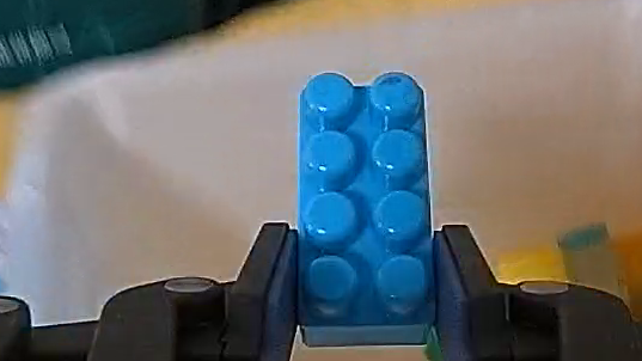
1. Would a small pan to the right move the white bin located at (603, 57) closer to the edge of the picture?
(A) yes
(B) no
B
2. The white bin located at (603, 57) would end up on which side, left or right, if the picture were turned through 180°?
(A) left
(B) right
A
